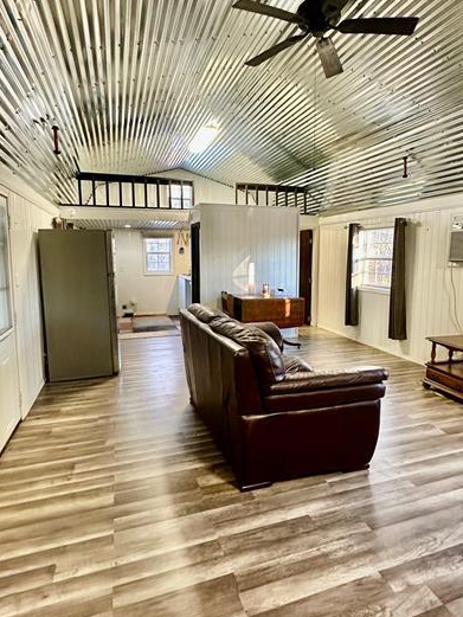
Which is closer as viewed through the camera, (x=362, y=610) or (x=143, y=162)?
(x=362, y=610)

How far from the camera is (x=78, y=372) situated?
4686 mm

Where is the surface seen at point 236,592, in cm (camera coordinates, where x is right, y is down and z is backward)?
(3, 126, -173)

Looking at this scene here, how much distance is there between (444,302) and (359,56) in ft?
10.4

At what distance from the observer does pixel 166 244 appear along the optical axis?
367 inches

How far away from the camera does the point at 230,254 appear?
244 inches

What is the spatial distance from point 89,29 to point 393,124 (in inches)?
126

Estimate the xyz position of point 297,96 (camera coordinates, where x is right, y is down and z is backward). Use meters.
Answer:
(0.80, -2.56, -4.33)

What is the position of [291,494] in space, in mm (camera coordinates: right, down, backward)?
(389, 1170, -2422)

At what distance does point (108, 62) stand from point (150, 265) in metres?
6.28

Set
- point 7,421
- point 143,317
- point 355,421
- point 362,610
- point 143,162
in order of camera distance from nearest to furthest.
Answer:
point 362,610 → point 355,421 → point 7,421 → point 143,162 → point 143,317

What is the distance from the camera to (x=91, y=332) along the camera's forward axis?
464cm

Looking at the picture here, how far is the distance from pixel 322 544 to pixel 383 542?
12.6 inches

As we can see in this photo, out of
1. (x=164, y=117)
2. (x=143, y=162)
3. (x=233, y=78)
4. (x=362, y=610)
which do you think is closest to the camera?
(x=362, y=610)

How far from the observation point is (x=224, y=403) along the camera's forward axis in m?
2.65

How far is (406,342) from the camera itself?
5.53m

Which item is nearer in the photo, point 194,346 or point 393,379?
point 194,346

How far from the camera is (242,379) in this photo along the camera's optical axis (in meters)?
2.32

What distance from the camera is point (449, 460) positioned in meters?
2.78

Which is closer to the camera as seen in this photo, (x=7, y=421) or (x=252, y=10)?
(x=252, y=10)

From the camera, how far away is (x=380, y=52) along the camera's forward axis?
10.2ft

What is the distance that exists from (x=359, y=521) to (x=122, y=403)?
255 cm

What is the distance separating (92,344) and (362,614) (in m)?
3.89
